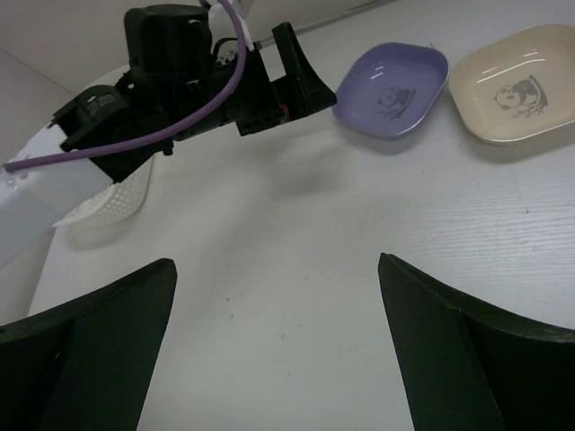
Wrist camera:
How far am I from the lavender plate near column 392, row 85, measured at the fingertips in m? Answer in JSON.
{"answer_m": 0.45}
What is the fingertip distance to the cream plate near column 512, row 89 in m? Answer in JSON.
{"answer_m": 0.44}
